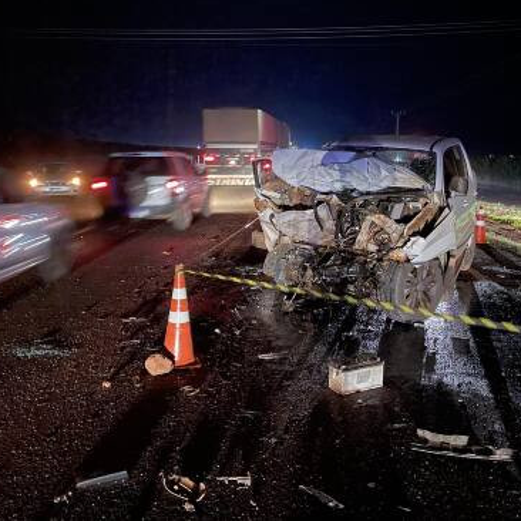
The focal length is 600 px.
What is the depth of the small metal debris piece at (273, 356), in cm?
571.1
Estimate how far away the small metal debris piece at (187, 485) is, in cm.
348.0
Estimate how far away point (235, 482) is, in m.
3.570
